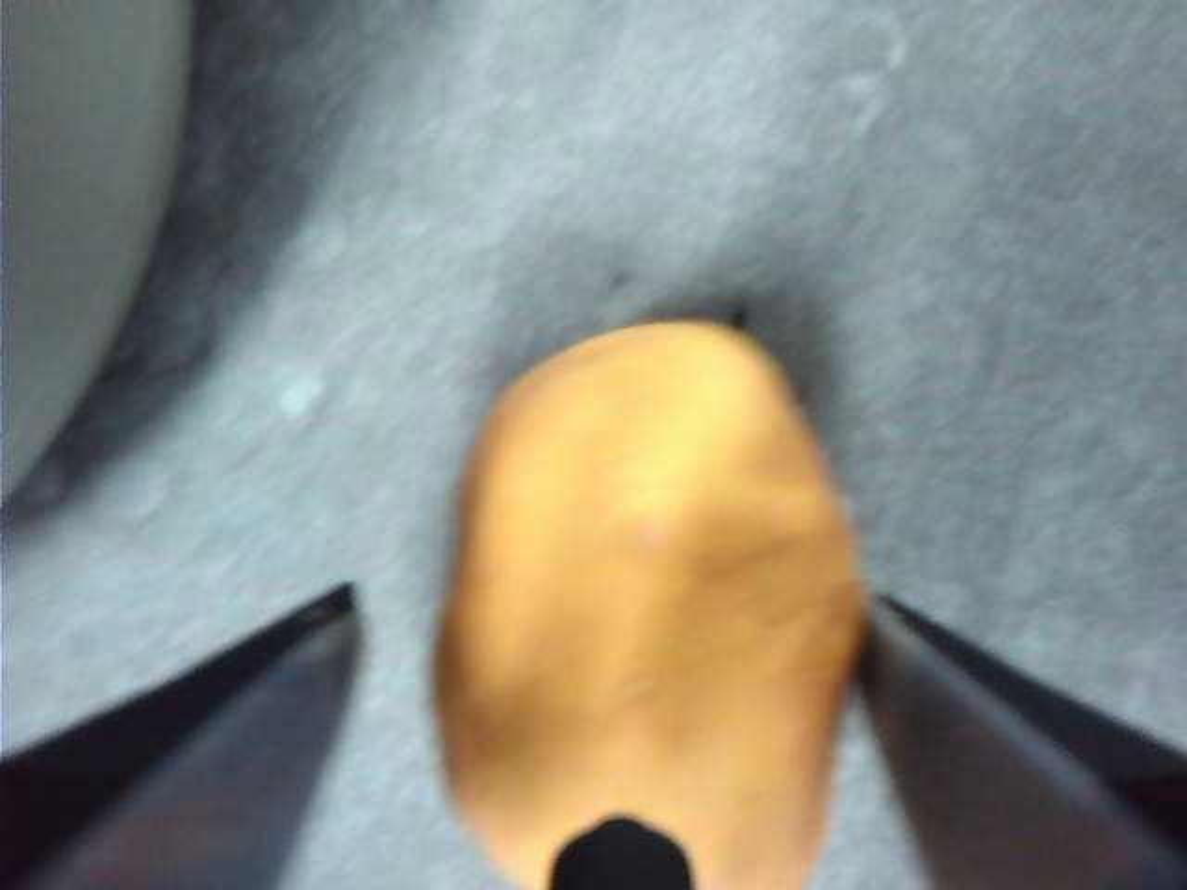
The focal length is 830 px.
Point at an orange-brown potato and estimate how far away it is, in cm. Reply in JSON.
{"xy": [657, 607], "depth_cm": 10.3}
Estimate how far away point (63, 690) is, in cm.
17.1
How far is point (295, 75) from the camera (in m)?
0.170
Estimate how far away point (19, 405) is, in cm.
13.2
